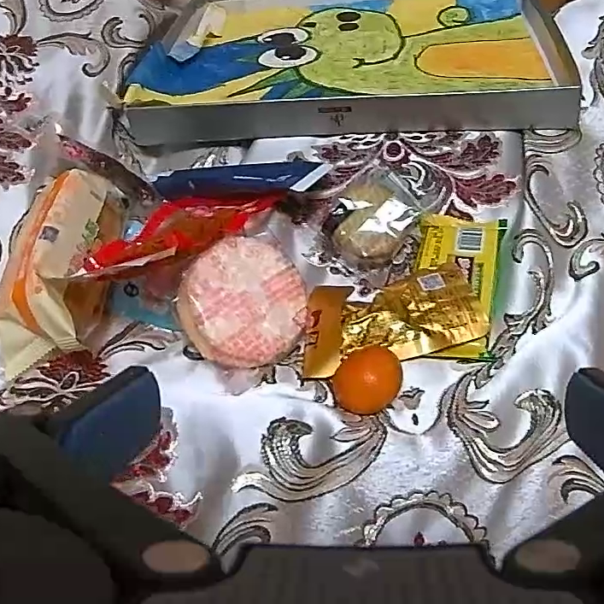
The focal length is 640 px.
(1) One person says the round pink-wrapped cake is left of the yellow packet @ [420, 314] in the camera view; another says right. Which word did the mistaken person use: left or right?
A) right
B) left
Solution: A)
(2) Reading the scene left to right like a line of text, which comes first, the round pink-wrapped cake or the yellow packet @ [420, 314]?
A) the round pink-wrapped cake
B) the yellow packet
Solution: A)
